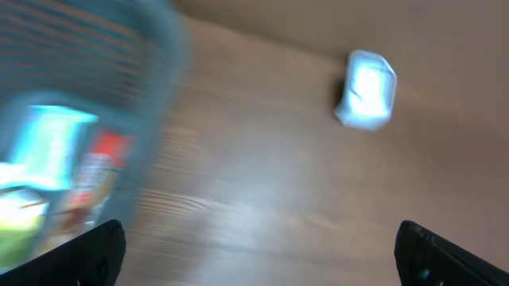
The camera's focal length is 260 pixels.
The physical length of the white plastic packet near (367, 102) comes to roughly 16 cm.
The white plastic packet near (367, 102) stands 9 cm high.
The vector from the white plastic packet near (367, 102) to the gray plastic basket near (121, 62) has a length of 49 cm.
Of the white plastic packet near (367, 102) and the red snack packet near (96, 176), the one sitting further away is the white plastic packet.
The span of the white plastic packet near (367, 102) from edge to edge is 10 cm.
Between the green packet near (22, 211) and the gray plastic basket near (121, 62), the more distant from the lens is the gray plastic basket.
